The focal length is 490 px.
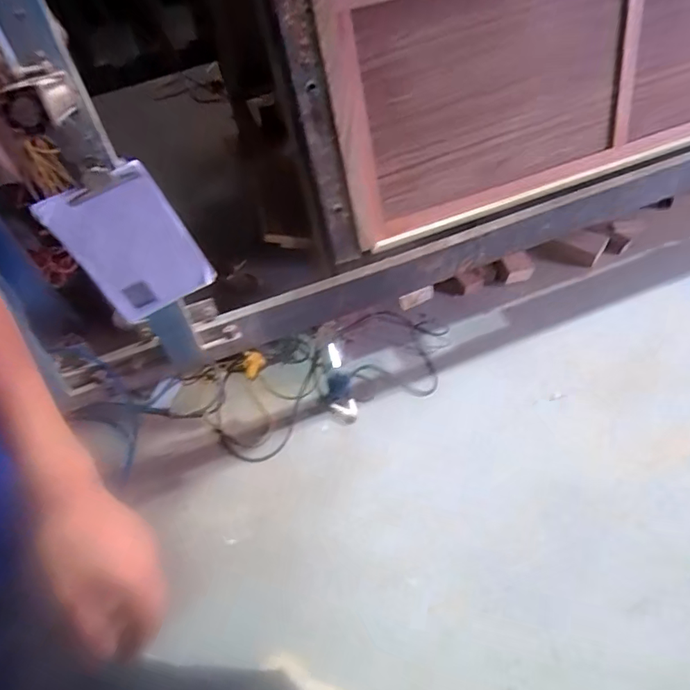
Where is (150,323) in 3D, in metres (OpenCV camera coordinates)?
(-0.466, -0.052, 1.167)

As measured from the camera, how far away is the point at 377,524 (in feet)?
4.374

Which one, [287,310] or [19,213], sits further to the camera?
[19,213]

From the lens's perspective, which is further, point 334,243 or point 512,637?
point 334,243

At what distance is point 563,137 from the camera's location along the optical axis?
147.8cm

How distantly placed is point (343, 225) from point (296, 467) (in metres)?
0.706

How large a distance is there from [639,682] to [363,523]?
2.284 feet

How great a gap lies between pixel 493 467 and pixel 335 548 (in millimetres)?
491

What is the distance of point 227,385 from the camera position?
1.577 meters

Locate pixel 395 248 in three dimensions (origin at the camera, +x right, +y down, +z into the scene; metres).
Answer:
(0.145, -0.279, 1.407)

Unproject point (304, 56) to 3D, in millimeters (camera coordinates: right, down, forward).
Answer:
(-93, -658, 1114)

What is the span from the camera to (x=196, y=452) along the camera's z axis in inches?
56.97

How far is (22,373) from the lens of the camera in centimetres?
41.0

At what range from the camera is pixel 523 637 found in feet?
3.715

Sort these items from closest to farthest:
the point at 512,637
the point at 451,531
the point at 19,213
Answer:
the point at 512,637 → the point at 451,531 → the point at 19,213

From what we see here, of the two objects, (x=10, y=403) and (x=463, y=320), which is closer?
(x=10, y=403)

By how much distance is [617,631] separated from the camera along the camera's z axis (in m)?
1.122

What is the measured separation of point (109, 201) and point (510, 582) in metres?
1.253

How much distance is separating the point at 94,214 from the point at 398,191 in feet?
2.612

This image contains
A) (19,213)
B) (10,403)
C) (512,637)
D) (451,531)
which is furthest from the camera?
(19,213)

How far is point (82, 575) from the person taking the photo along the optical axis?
38.5cm

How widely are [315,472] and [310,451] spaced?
0.064 m

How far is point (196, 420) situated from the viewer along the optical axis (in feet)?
4.995
